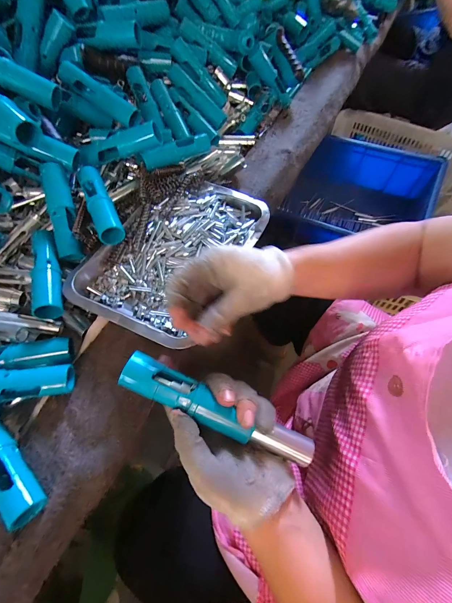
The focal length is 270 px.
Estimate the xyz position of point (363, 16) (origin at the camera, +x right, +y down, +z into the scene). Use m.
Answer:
(0.383, -0.791, 0.762)

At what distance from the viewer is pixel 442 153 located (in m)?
1.087

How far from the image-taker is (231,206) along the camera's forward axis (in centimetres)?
41.0

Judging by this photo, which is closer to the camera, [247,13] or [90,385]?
[90,385]

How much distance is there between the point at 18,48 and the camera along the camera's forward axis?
1.249ft

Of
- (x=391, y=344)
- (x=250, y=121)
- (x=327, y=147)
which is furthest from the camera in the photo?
(x=327, y=147)

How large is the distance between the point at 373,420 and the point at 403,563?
0.088 meters

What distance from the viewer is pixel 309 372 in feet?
1.638

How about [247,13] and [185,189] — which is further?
[247,13]

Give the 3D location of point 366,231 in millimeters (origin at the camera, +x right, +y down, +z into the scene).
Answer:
(165, -81, 320)

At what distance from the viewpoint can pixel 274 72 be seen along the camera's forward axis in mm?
547

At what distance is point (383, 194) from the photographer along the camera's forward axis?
32.45 inches

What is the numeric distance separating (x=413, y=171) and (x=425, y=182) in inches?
2.06

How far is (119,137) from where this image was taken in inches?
15.07

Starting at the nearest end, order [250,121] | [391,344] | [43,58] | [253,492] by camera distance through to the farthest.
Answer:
[253,492]
[391,344]
[43,58]
[250,121]

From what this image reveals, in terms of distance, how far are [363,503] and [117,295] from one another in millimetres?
316

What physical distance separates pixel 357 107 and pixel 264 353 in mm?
1081

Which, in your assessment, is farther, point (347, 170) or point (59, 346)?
point (347, 170)

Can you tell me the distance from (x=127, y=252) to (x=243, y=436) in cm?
26.7

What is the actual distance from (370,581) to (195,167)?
50.9 cm

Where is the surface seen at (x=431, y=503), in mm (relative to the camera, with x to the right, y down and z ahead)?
(128, 126, 168)

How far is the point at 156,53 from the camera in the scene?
49.6 cm

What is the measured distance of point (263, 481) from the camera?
21.1cm
